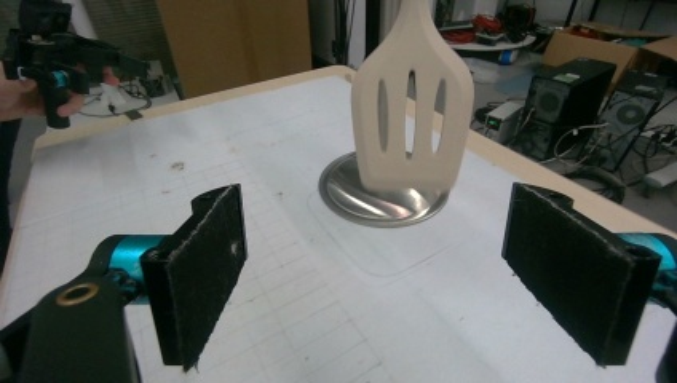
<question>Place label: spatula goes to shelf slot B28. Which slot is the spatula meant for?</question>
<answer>Slot B28</answer>
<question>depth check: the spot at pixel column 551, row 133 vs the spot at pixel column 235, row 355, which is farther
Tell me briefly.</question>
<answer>The spot at pixel column 551, row 133 sits farther back.</answer>
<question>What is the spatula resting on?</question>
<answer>A shiny round metal base</answer>
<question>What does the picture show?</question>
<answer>A gripper's two black-padded jaws are open over a white table, with a beige slotted spatula standing in a round metal holder and electronics in the background.</answer>
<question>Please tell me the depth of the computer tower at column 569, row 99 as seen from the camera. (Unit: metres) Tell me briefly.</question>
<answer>Looks like 1.34 meters.</answer>
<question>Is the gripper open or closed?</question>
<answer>The gripper is open.</answer>
